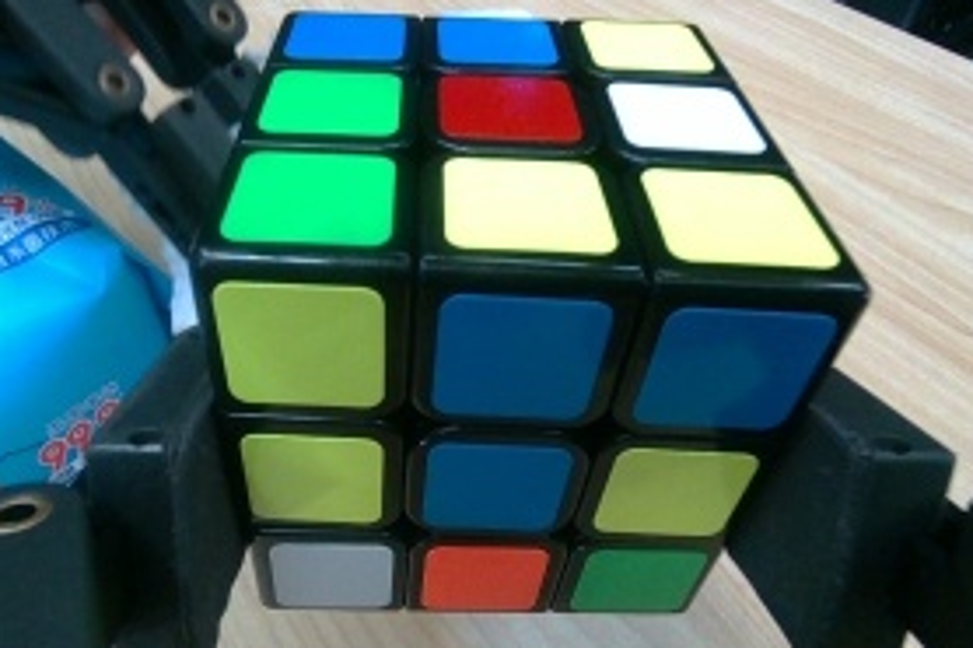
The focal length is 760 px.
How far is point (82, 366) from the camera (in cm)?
16.1
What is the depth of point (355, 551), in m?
0.08
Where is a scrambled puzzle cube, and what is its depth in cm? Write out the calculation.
Location: (533, 288)
Endpoints: (200, 309), (854, 321)
Size in the image = √((854 - 200)² + (321 - 309)²) = 654 px
Actual size ≈ 5.1 cm
Depth = focal length · actual size / size in the image = 760 · 5.1 / 654 = 5.9 cm
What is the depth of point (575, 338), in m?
0.06
